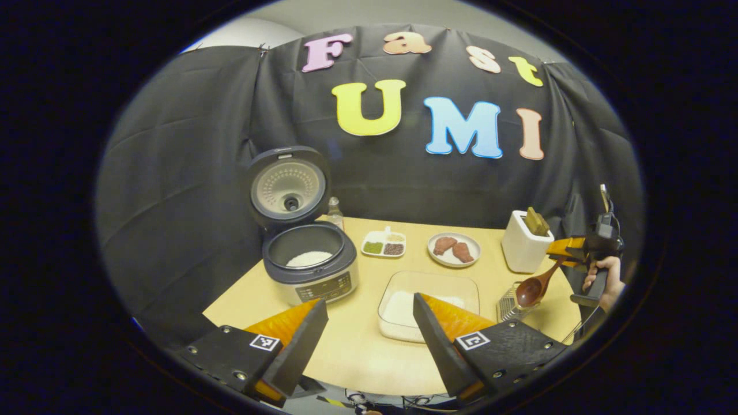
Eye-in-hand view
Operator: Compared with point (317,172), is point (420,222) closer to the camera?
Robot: No
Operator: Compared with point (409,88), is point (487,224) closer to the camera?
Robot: No
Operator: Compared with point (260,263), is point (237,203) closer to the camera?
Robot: No
